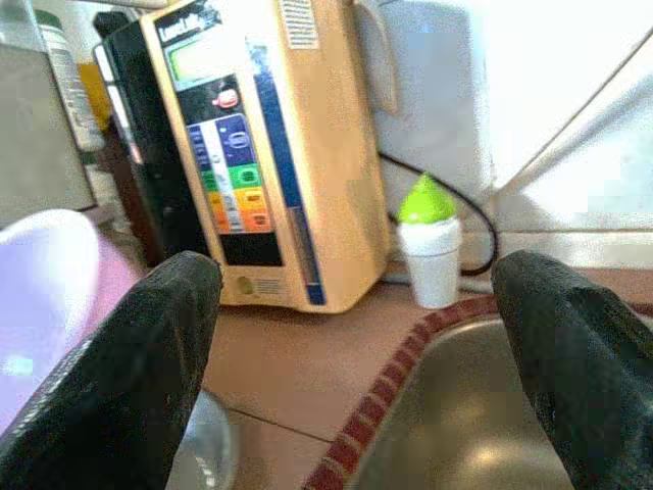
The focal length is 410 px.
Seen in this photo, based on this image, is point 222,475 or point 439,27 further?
point 439,27

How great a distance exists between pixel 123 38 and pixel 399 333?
35.3cm

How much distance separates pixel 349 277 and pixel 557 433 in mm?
278

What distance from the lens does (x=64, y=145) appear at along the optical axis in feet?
1.139

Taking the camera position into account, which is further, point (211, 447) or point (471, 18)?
point (471, 18)

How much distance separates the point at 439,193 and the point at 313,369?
175 mm

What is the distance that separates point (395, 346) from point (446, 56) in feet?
0.892

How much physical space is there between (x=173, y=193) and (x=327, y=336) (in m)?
0.200

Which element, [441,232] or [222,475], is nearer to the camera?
[222,475]

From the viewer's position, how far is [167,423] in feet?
0.228

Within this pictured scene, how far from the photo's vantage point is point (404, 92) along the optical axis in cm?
41.5

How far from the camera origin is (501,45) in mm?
361

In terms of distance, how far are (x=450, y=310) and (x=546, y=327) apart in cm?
28.9

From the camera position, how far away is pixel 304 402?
0.281 metres

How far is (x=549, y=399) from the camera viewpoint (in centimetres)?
7.7

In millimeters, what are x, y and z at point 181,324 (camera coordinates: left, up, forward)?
(26, -15, 74)

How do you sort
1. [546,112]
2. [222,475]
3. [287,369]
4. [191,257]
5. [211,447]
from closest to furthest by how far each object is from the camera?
[191,257]
[222,475]
[211,447]
[287,369]
[546,112]

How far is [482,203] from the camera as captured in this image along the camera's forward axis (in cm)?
40.7

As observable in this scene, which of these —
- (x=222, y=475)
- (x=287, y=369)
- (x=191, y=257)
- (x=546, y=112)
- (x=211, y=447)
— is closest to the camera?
(x=191, y=257)

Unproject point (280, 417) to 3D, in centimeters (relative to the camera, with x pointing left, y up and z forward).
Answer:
(3.1, -11.9, 27.2)

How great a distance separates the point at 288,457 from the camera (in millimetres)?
239

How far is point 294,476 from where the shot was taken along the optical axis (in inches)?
8.89

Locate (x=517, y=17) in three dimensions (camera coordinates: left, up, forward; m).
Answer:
(-0.164, 0.190, 0.348)
